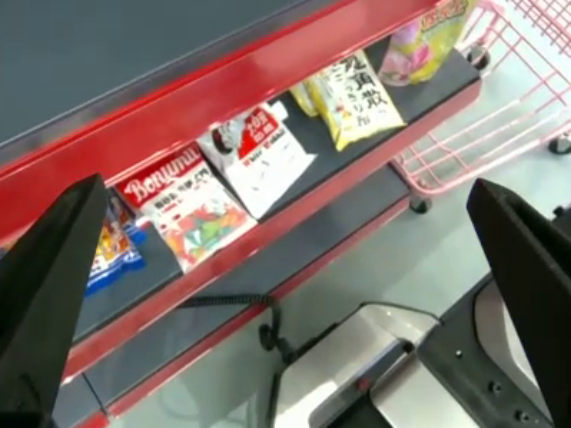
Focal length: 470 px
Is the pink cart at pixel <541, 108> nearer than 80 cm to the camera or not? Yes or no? No.
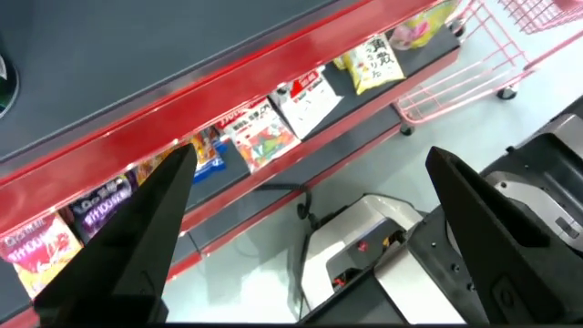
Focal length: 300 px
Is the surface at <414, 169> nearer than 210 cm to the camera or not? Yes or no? Yes.
